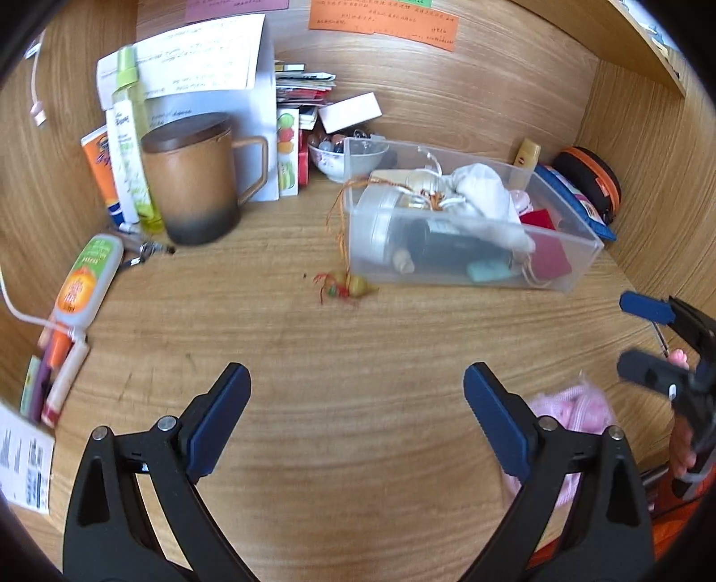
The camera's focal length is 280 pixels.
Q: is the surface at column 413, row 448 more distant from the lens than the surface at column 543, row 341
A: Nope
Q: Between the surface at column 513, row 286 and the surface at column 170, row 386, what's closest to the camera?
A: The surface at column 170, row 386
Q: From this vantage point, how far off is the surface at column 509, row 460 in cm? No need to be exact.
A: Approximately 6 centimeters
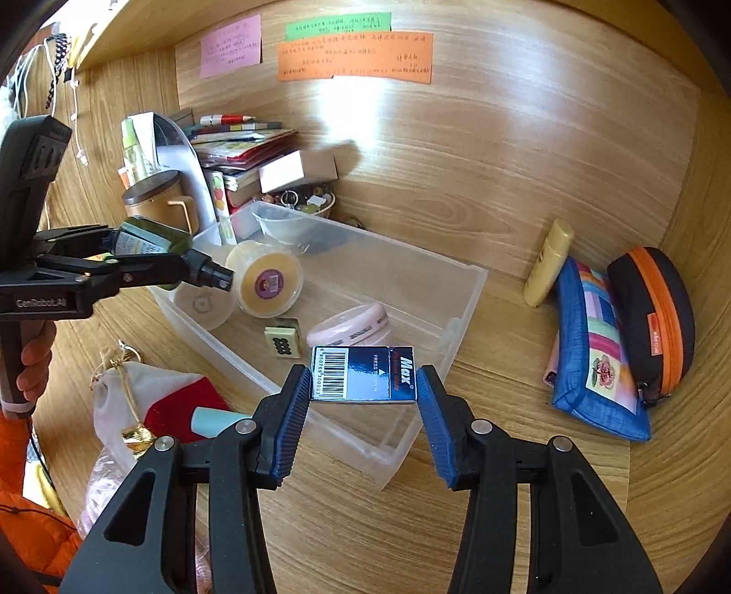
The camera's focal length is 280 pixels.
Q: is the surface at column 386, row 529 more distant from the lens than the surface at column 556, row 113
A: Nope
Q: Between the surface at column 565, row 220 and the surface at column 548, row 105, what's closest to the camera?
A: The surface at column 548, row 105
Q: From this vantage point, how far off is the surface at column 209, row 236 in cm? No need to be exact.
A: Approximately 25 centimeters
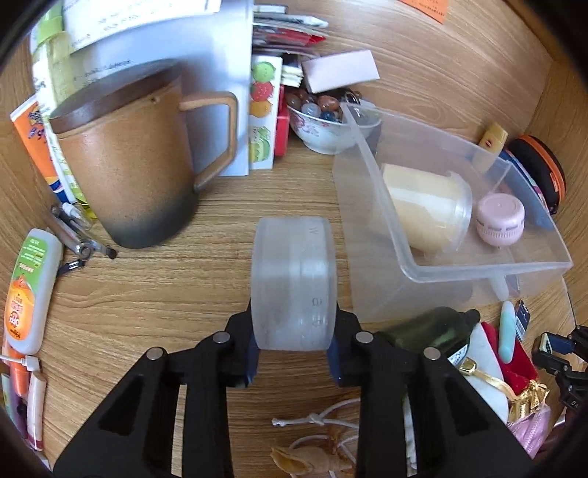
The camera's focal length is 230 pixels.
Q: is the surface at column 153, row 252 more distant from the lens than the surface at column 278, row 307
A: Yep
Q: Between the surface at column 454, row 143 and the surface at column 359, row 207, what's closest to the camera?
A: The surface at column 359, row 207
Q: From this vantage point, how far off is the surface at column 408, row 367 in cm? No need to be exact.
A: Approximately 6 centimeters
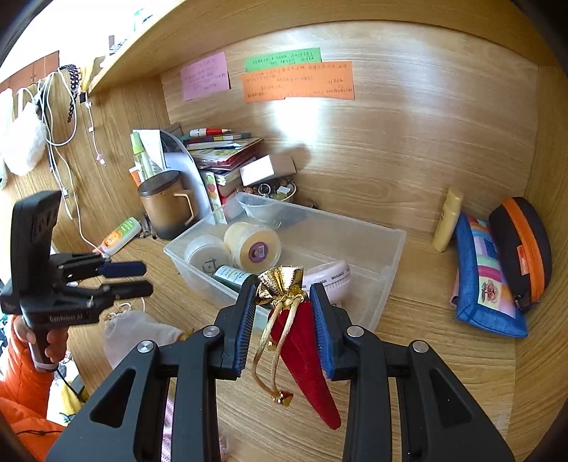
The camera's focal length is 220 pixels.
Q: is the surface at column 224, row 116 more distant from the lens than the surface at column 412, row 303
A: Yep
Q: Between the surface at column 226, row 107 and the surface at column 444, row 177, what's closest to the camera?
A: The surface at column 444, row 177
Q: From this vantage point, how far off is the surface at column 252, row 341 in cm? No need to be exact.
A: Approximately 22 centimeters
